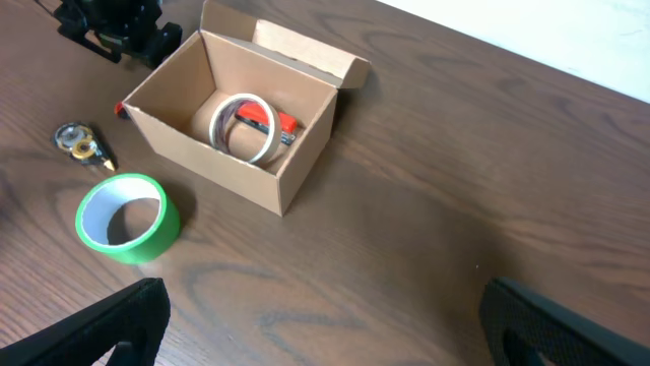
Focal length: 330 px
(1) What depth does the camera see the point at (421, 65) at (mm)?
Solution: 541 mm
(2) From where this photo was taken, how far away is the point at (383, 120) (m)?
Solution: 0.482 m
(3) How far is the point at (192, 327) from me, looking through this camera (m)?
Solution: 0.338 m
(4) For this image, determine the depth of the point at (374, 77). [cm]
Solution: 52.1 cm
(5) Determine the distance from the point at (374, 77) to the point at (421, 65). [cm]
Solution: 8.9 cm
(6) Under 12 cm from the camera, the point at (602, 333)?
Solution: yep
